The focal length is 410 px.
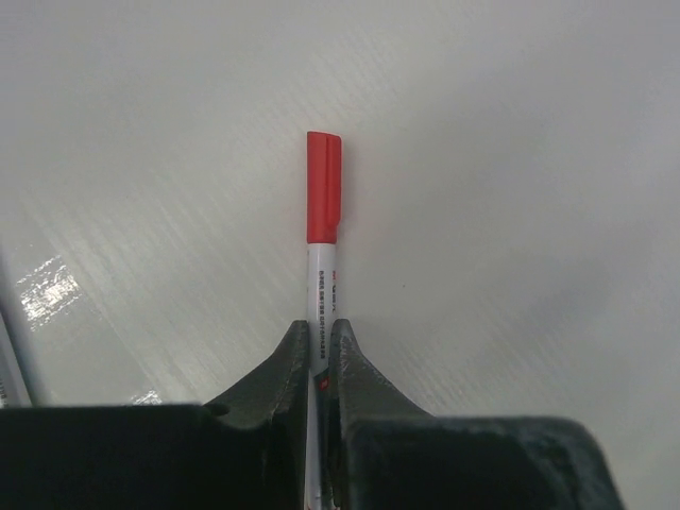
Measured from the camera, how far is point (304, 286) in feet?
0.501

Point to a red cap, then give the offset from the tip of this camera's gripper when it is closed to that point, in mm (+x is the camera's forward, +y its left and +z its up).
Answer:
(324, 186), offset (-5, -1, 50)

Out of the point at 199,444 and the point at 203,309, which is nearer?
the point at 199,444

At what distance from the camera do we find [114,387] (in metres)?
0.146

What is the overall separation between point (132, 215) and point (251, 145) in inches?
1.98

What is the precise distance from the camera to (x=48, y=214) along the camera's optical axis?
0.485ft

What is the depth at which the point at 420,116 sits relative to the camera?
0.159 meters

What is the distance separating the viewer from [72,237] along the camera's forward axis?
148 mm

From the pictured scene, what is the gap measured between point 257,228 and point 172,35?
80 mm

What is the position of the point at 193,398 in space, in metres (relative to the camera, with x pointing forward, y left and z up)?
(0.148, 0.055, -0.050)

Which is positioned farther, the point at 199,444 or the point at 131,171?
the point at 131,171

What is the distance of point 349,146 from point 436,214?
0.042 m

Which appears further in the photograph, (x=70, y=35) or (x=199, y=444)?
(x=70, y=35)

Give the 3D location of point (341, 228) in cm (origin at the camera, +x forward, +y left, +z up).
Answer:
(15.5, 0.1, 1.1)

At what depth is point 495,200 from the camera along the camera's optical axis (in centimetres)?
15.9

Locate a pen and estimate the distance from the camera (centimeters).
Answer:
(320,279), 14.5 centimeters

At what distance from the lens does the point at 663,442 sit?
0.158 meters

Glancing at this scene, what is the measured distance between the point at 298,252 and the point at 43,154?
3.91 inches

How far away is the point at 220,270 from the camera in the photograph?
151mm
